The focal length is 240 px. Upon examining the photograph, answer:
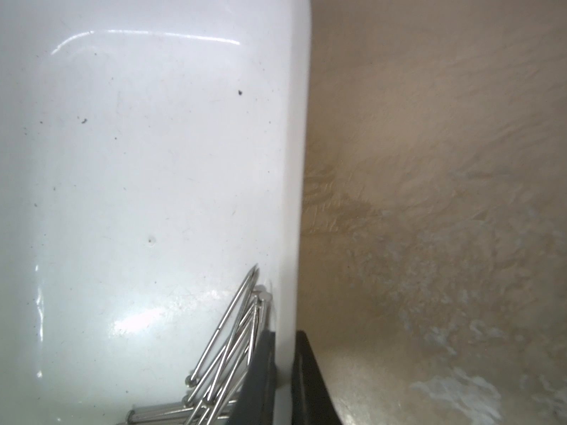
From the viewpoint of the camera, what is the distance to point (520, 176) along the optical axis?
0.109 meters

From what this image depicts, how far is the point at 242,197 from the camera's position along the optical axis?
0.143 m

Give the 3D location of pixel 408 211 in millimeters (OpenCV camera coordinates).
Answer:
(65, 0, 125)

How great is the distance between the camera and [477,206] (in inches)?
4.48

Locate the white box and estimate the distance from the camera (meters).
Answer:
(130, 166), 0.148 meters

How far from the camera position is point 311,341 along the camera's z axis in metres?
0.133

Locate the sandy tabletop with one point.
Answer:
(461, 183)

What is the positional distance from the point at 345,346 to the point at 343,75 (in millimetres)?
146

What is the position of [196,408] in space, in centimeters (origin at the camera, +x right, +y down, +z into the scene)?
(-4.8, 10.1, 13.3)

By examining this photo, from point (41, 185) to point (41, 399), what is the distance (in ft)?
0.397

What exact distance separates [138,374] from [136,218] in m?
0.086

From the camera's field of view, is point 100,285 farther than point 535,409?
Yes

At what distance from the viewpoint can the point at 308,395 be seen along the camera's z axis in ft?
0.212

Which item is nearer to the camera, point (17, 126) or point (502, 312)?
point (502, 312)

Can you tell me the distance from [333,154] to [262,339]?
100 millimetres

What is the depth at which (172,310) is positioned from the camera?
142 mm

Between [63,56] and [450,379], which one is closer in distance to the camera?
[450,379]

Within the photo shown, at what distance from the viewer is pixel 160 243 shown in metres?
0.145

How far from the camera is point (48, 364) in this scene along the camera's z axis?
145 millimetres
